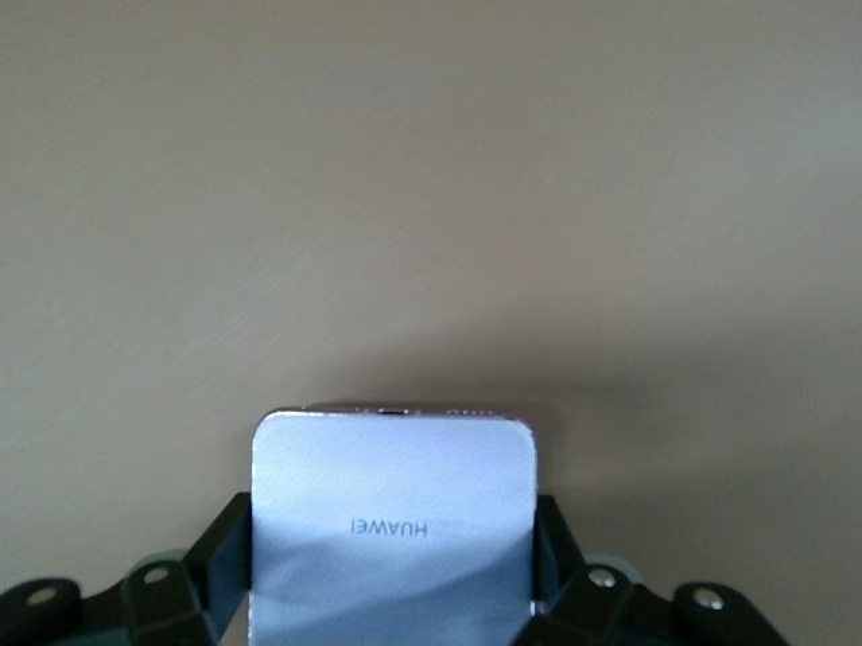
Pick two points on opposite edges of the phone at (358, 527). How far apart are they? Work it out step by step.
Actual span ≈ 7.1 cm
Edges: (253, 527), (532, 527)
Span in pixels = 532 - 253 = 279 px
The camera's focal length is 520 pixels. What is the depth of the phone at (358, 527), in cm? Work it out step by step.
Depth = focal length × actual span / span in pixels = 520 × 7.1 / 279 = 13.2 cm
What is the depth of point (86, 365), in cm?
16.2
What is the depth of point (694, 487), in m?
0.160
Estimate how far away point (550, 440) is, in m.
0.161
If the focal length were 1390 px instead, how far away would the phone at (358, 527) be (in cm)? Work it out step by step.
Depth = focal length × actual span / span in pixels = 1390 × 7.1 / 279 = 35.4 cm
